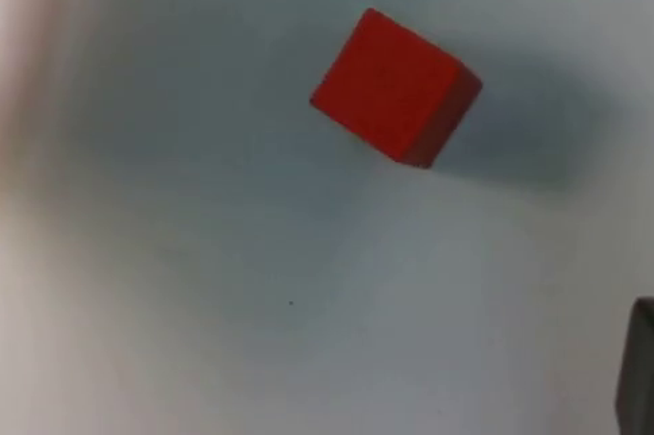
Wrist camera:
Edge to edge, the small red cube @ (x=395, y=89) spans 2.5 in.
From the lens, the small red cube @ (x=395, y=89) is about 13.6 in away.
